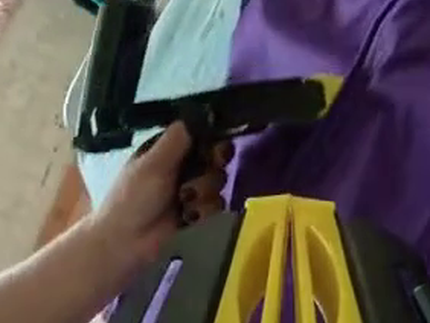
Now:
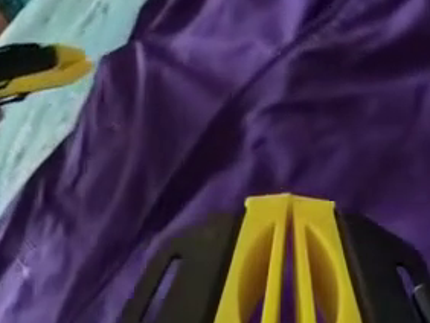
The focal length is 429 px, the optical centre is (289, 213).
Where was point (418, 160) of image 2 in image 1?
out of view
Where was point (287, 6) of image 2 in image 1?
out of view
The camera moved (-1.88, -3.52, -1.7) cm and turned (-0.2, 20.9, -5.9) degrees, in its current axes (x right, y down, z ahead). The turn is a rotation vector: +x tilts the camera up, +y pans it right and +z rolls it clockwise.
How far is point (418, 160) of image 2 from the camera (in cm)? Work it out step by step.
Same point in image 1: out of view, so can't triangulate
Estimated depth ≈ 33.2 cm
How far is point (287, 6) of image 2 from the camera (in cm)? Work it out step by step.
Same point in image 1: out of view, so can't triangulate
Estimated depth ≈ 44.4 cm
